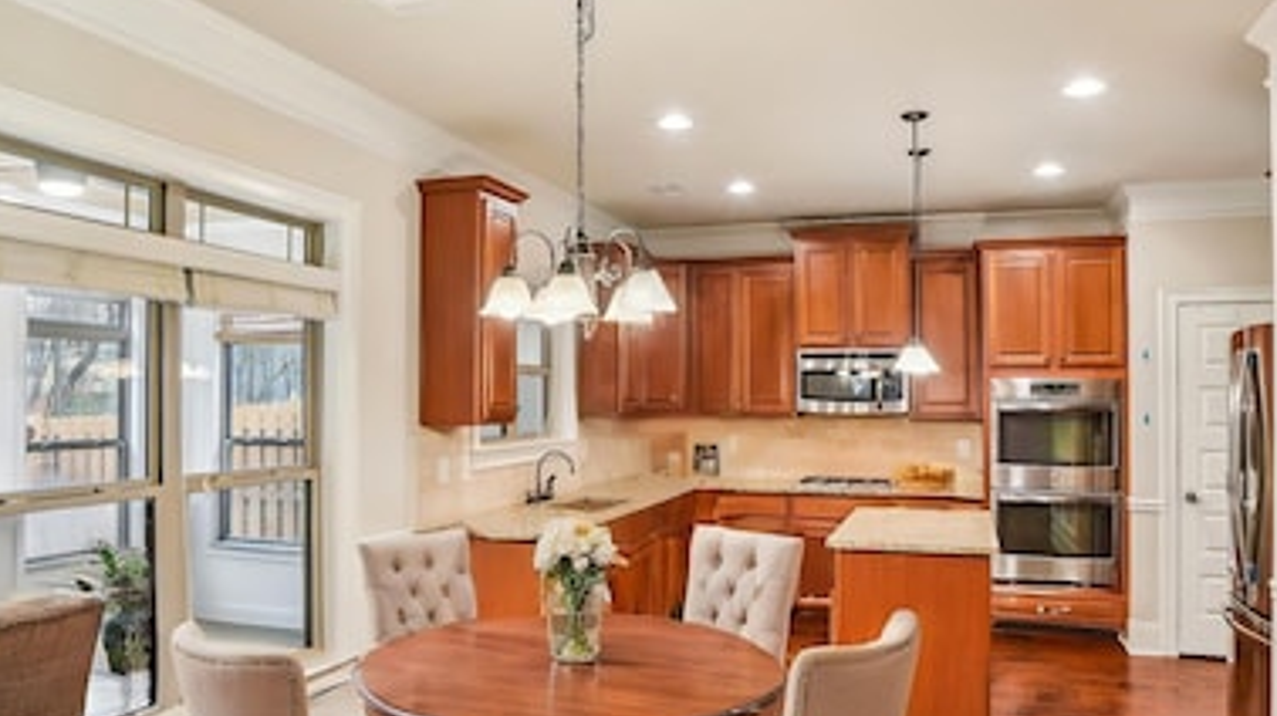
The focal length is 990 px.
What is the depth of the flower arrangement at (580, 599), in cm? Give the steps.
Opposite edges: (579, 517), (579, 664)
Real span ≈ 37.7 cm
Span in pixels = 664 - 517 = 147 px
Distance = focal length × real span / span in pixels = 990 × 37.7 / 147 = 253.9 cm
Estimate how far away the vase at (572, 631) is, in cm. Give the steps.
Opposite edges: (564, 593), (564, 664)
Real span ≈ 18.2 cm
Span in pixels = 664 - 593 = 71 px
Distance = focal length × real span / span in pixels = 990 × 18.2 / 71 = 253.8 cm
